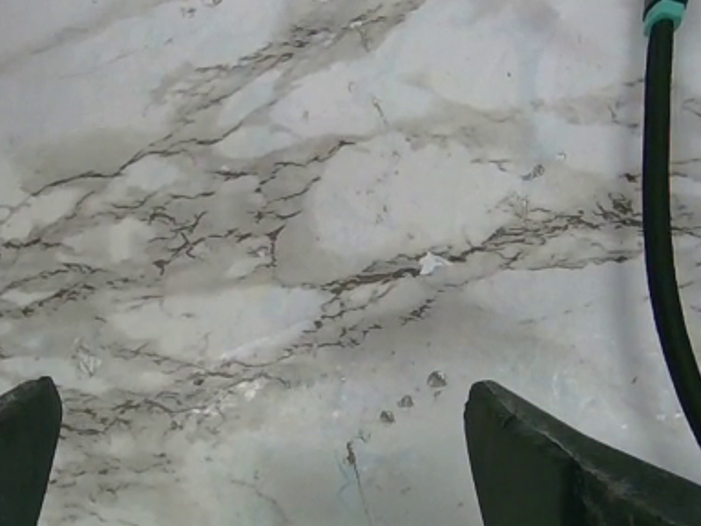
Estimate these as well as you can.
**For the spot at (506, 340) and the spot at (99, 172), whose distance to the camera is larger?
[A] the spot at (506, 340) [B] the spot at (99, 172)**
B

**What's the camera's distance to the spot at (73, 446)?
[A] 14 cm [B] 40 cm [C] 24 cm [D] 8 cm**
C

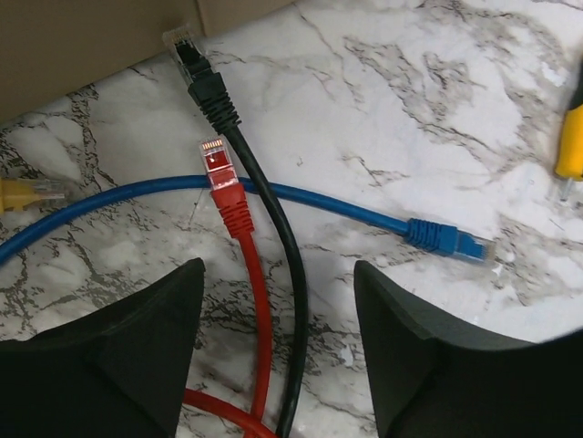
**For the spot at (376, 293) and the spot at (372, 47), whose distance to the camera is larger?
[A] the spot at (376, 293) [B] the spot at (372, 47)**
B

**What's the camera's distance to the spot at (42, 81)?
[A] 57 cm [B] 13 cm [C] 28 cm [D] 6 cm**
B

